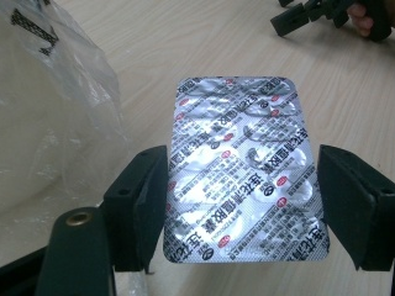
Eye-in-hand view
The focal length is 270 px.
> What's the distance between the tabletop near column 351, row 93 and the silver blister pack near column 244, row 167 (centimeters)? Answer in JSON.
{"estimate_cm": 23}
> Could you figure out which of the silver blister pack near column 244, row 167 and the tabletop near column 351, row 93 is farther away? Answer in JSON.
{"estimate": "tabletop"}
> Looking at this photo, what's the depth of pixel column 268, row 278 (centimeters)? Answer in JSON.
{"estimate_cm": 15}
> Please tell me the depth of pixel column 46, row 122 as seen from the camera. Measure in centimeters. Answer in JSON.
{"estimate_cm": 13}
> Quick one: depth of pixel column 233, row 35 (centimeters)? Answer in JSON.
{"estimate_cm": 31}
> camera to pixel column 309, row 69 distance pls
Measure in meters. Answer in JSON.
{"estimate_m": 0.28}
